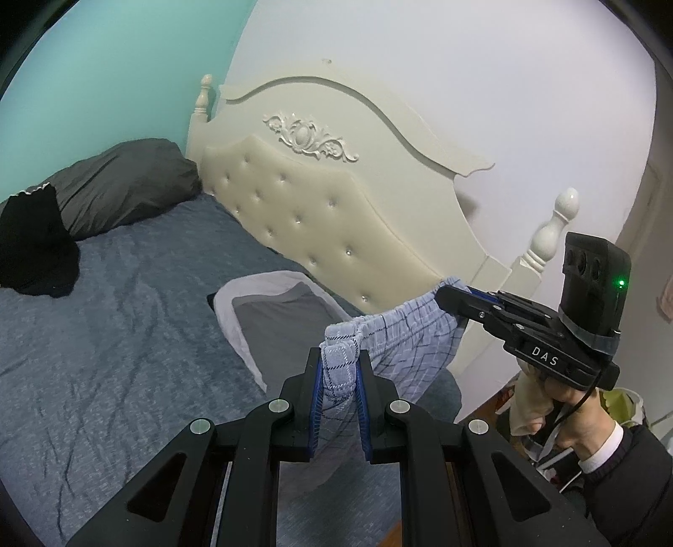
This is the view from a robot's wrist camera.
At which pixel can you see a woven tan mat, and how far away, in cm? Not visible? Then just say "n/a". n/a
What's the distance between the spot at (189,395) and the spot at (358,465) (cm)? Answer in a sentence. distance from the spot at (189,395) to the spot at (358,465) is roughly 35.5 centimetres
At which pixel can you see the cream tufted headboard, and how far away, in cm? Not visible? Then just say "n/a". (328,219), 69.7 centimetres
